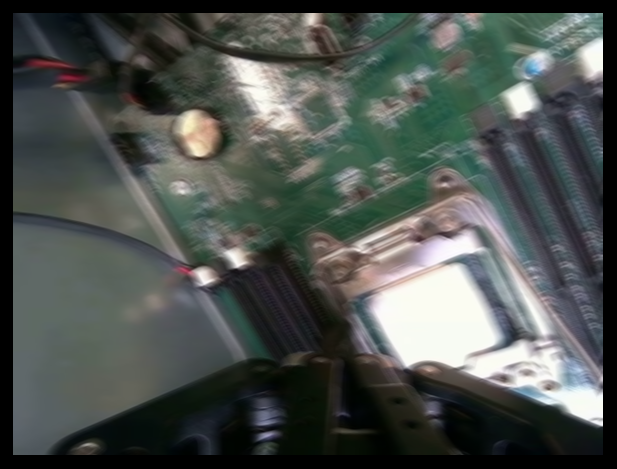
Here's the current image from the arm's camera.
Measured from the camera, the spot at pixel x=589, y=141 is 11.7 centimeters away.
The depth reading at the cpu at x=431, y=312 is 14.5 centimeters.
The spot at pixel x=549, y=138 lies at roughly 11.8 centimeters from the camera.
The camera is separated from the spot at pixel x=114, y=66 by 12.9 centimeters.
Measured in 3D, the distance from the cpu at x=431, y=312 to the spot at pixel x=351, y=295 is 3.3 centimeters.
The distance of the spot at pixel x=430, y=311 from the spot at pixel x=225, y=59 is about 13.2 centimeters.
